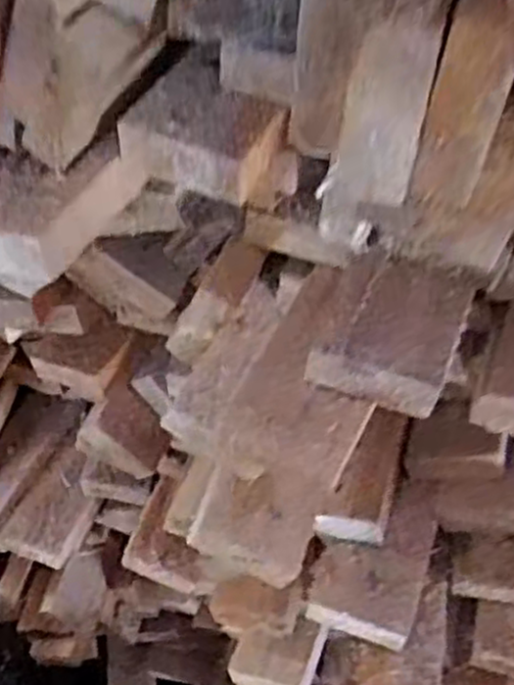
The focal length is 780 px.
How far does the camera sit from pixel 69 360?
0.482m

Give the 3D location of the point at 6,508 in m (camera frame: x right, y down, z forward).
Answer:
(-0.194, 0.127, 0.574)

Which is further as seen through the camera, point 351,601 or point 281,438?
point 351,601

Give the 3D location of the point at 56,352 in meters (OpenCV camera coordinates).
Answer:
(-0.126, 0.007, 0.484)

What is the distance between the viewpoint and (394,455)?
430 mm

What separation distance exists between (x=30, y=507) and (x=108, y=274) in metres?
0.251

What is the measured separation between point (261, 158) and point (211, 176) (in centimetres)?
2.1

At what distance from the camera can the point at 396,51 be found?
8.47 inches

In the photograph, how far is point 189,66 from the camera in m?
0.321

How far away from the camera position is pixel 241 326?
1.272ft

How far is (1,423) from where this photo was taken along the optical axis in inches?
24.57

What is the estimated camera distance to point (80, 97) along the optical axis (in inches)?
11.14

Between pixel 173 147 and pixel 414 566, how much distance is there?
0.248 m

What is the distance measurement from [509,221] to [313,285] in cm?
10.2

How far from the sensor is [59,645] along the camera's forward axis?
0.667m

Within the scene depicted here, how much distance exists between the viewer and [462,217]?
0.920 feet

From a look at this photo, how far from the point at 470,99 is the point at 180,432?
0.187m

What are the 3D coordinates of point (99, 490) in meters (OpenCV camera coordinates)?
(-0.115, 0.107, 0.548)

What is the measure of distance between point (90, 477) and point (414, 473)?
237 mm
